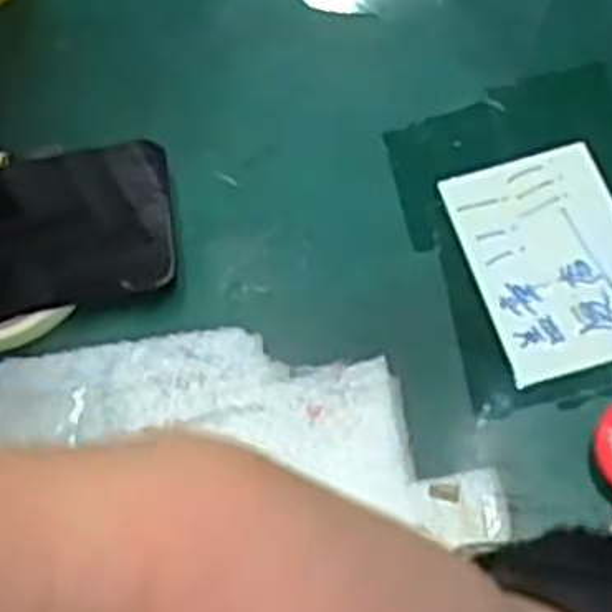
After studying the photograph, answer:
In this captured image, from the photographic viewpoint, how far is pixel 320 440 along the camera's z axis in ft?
1.274

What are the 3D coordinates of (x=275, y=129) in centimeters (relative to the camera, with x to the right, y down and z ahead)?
(-1.4, -7.9, 47.1)

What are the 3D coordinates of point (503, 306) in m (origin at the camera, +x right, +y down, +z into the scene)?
(0.079, 0.000, 0.423)

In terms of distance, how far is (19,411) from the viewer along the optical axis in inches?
15.68

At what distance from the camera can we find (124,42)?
50.2cm

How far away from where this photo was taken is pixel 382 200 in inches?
17.78

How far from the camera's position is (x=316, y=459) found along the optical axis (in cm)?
38.4

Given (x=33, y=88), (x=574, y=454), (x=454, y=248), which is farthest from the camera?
(x=33, y=88)

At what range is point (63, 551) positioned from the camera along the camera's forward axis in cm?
11.0

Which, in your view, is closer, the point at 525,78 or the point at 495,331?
the point at 495,331

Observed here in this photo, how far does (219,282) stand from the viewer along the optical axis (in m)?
0.439

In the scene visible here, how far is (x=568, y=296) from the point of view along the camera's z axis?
1.378 ft

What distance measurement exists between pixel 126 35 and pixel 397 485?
0.851ft

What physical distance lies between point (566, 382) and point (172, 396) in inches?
5.86

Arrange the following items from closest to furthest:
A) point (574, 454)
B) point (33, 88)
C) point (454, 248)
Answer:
point (574, 454) → point (454, 248) → point (33, 88)

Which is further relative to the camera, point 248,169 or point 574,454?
point 248,169

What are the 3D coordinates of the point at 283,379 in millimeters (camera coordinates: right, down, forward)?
(-8, 27, 398)

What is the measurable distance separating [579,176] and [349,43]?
0.127 metres

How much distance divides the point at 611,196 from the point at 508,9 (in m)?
0.111

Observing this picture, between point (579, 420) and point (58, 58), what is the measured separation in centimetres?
28.4

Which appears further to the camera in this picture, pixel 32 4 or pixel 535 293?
pixel 32 4

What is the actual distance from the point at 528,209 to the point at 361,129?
83 millimetres

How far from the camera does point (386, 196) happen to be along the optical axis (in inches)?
17.80
